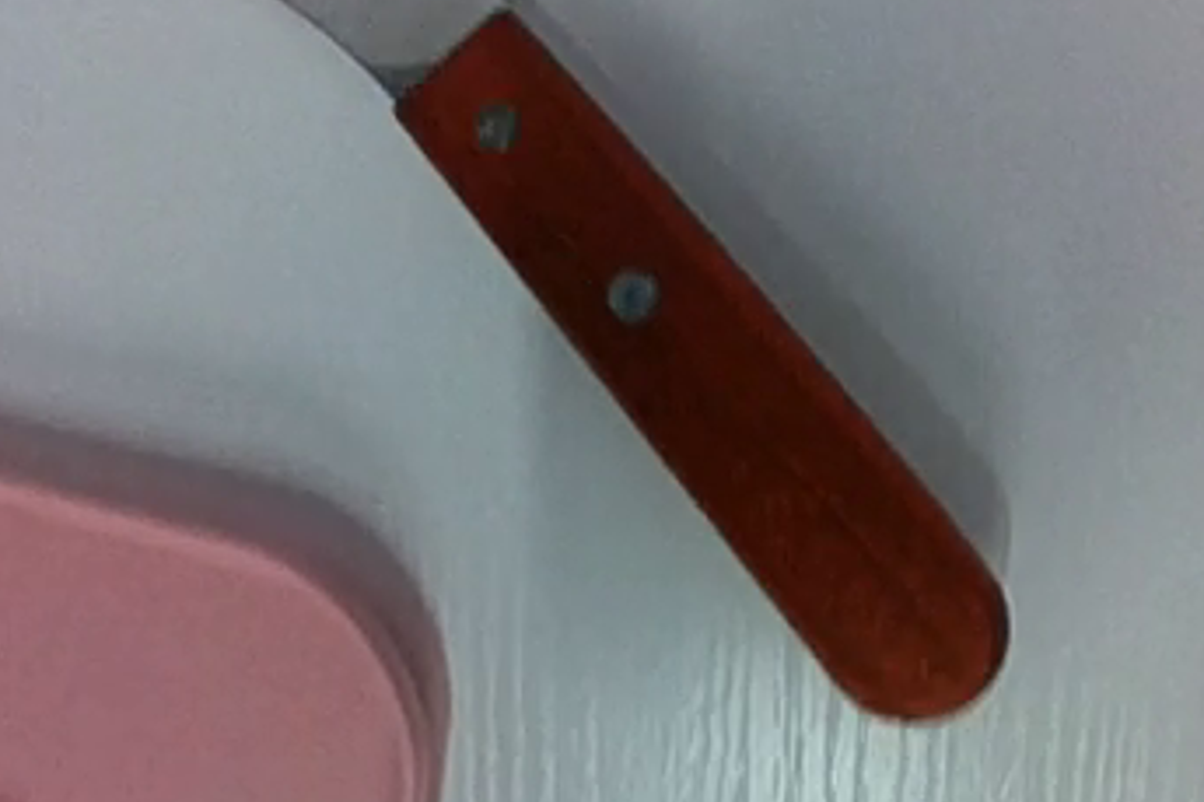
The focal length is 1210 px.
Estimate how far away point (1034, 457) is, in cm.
16.9
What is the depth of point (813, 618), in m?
0.159
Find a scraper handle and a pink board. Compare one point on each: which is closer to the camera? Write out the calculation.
Scraper handle: at (810, 495), depth ≈ 15.6 cm
Pink board: at (166, 723), depth ≈ 19.3 cm
Comparison: 15.6 < 19.3
Closer: scraper handle
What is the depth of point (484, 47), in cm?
15.5
